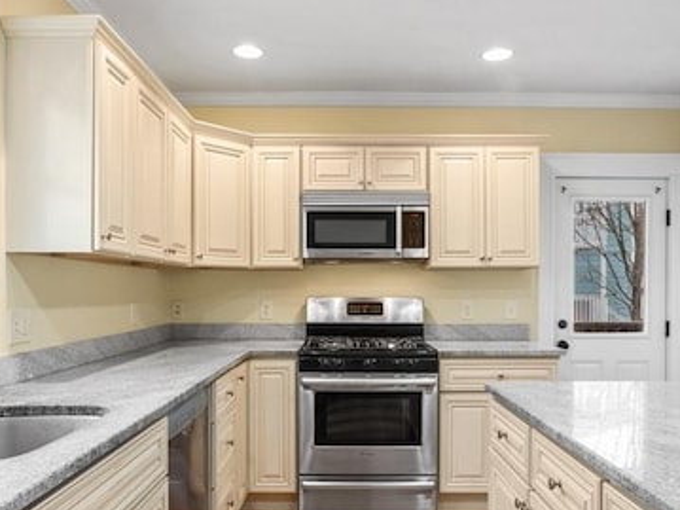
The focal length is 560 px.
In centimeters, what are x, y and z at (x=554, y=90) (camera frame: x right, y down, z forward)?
(141, -108, 373)

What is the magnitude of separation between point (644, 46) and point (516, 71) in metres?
0.68

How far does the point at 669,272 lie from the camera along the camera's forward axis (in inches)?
146

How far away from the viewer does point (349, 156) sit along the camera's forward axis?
3.52m

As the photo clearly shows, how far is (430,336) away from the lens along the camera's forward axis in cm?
371

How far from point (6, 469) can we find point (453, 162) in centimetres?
296

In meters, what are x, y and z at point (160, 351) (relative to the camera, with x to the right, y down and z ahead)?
(-1.00, 0.54, 3.11)

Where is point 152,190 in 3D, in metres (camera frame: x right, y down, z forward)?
(-0.87, -0.29, 2.63)

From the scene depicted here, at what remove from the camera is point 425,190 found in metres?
3.48

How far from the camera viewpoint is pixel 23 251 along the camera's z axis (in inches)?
81.5

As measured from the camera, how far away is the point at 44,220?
2.07m

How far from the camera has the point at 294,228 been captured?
351cm

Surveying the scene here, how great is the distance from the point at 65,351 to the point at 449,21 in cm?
233

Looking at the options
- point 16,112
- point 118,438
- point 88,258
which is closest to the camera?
point 118,438

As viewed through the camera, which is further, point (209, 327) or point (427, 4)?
point (209, 327)

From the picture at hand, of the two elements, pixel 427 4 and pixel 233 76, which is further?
pixel 233 76

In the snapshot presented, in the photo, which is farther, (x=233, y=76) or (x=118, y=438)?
(x=233, y=76)

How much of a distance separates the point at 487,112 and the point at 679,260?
1.61m

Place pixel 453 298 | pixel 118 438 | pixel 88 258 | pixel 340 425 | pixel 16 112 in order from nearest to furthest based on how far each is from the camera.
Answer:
pixel 118 438 → pixel 16 112 → pixel 88 258 → pixel 340 425 → pixel 453 298

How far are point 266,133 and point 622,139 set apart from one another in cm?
240

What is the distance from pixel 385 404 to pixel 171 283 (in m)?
1.67

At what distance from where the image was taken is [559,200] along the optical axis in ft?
12.5

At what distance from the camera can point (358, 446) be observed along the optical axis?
3059 millimetres
